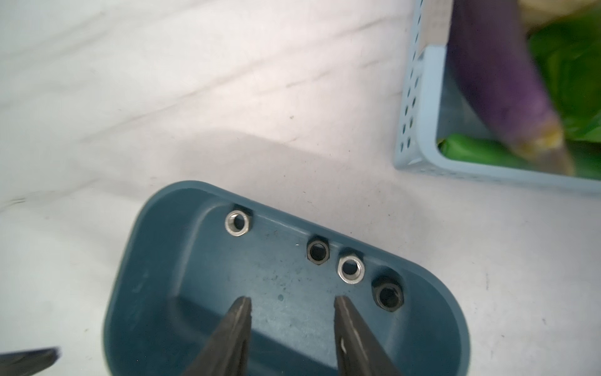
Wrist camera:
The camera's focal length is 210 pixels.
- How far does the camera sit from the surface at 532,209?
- 7.2 inches
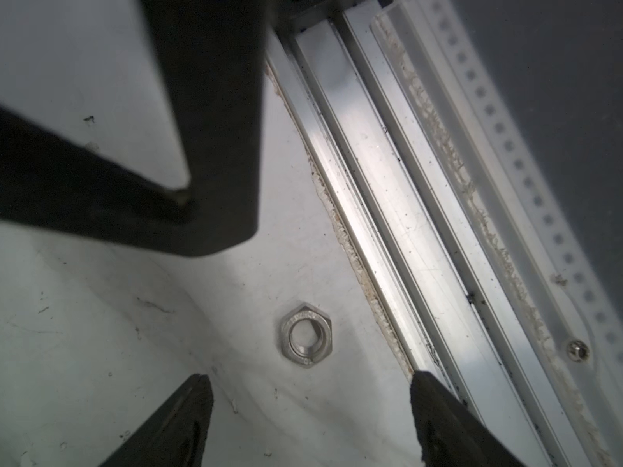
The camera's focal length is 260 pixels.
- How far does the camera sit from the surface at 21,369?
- 4.6 inches
